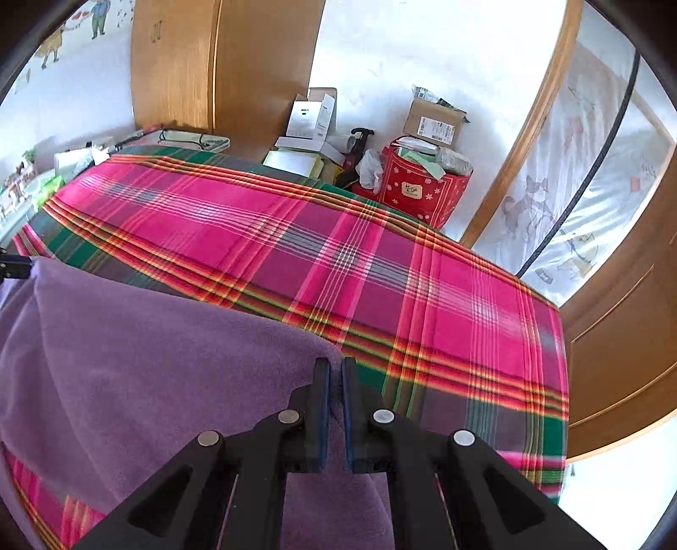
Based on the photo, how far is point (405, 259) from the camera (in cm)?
22.3

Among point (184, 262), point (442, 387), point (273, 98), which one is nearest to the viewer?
point (442, 387)

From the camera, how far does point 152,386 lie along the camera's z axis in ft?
0.389

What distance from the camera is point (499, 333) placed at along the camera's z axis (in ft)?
0.637

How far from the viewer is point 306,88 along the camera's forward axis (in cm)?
94.7

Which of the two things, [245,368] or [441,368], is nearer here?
[245,368]

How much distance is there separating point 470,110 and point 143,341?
113.0cm

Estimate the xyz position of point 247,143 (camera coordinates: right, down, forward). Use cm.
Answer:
(-37.1, -64.1, 90.0)

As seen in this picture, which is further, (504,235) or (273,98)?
(504,235)

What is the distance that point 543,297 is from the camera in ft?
0.794

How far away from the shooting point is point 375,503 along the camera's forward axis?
0.329 ft

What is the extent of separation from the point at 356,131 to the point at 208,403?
1150mm

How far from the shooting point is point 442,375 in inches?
6.36

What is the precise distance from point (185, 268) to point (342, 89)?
46.12 inches

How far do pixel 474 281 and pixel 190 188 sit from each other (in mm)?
313

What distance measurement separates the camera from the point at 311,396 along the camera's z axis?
9.1 centimetres

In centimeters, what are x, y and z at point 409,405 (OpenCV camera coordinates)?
(4.5, 6.8, 14.6)

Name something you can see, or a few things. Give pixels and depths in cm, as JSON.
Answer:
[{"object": "red snowflake-print container", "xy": [423, 190], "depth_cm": 79.4}, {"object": "bed", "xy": [381, 275], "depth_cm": 20.6}]
